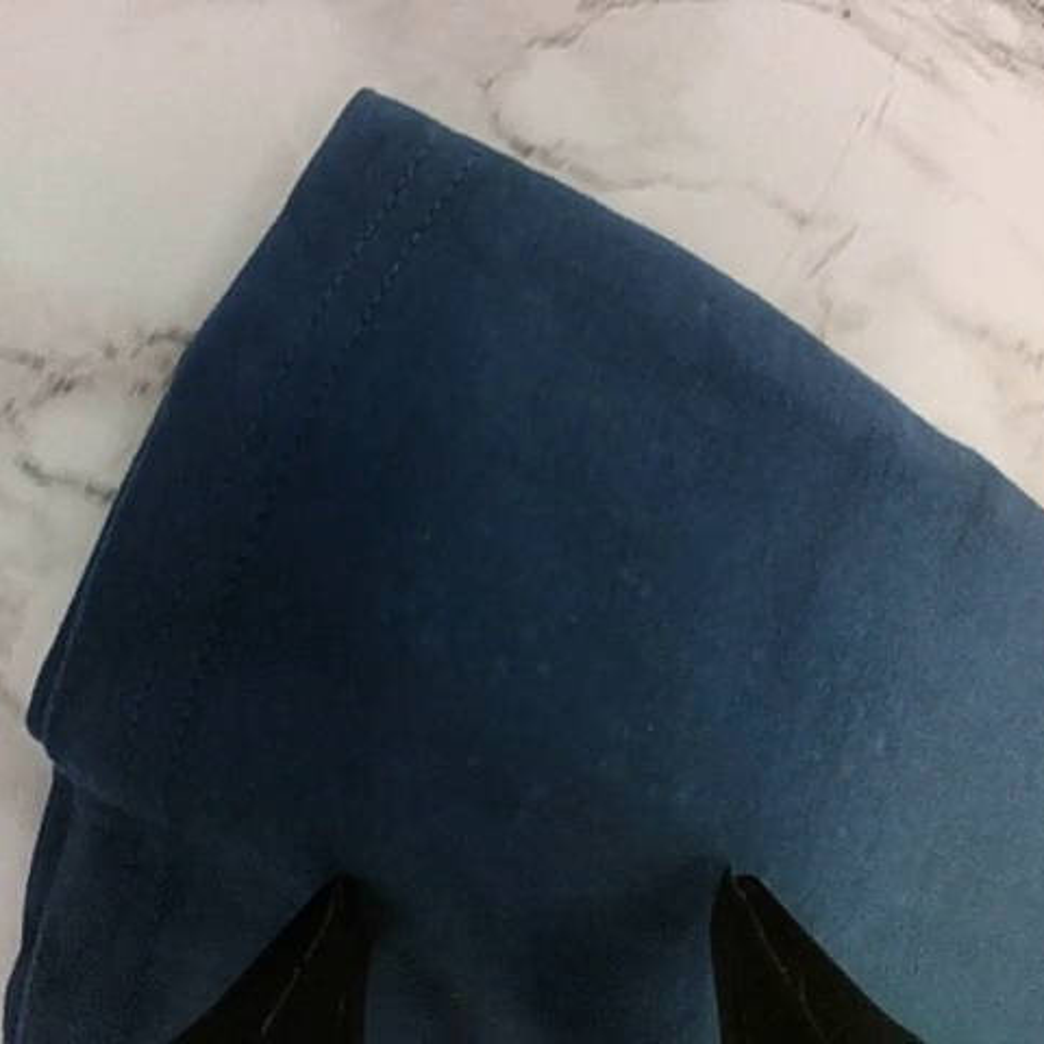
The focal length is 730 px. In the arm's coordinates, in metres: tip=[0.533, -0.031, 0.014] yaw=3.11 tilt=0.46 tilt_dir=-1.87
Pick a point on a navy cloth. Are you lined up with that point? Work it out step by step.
Navy cloth: at (527, 592)
Spot straight below the gripper: (540, 918)
Gap right in the picture ≈ -0.001 m
Gap up in the picture ≈ 0.046 m
Picture right, in the arm's axes = (cos(yaw), sin(yaw)) = (cos(3.11), sin(3.11)) = (-1.000, 0.032)
Picture up, in the arm's axes = (-sin(yaw), cos(yaw)) = (-0.032, -1.000)
Move = gap right * picture right + gap up * picture up = -0.001 * (-1.000, 0.032) + 0.046 * (-0.032, -1.000) = (0.000, -0.046) m
New position = tip + move = (0.533, -0.031) + (0.000, -0.046) = (0.533, -0.077) m
Distance to move = sqrt(0.000^2 + (-0.046)^2) = 0.046 m
Lined up (within 0.02 m)? 0.046 >= 0.02, so no
